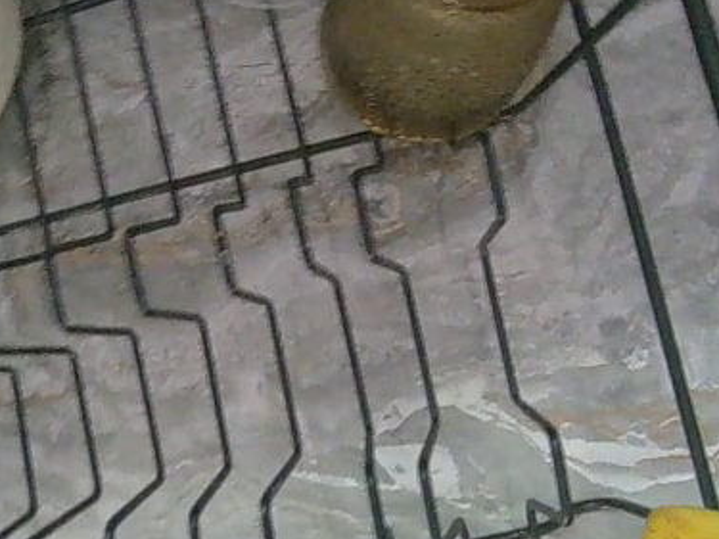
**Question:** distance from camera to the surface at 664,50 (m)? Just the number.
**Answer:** 0.291

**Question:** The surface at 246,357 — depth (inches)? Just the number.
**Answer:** 11.4

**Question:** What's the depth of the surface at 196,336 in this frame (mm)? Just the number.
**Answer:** 290

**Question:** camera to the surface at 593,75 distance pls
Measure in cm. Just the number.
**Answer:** 22.9

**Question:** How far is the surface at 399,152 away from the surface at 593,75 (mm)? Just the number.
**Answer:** 83

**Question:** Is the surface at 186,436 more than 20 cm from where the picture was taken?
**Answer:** yep

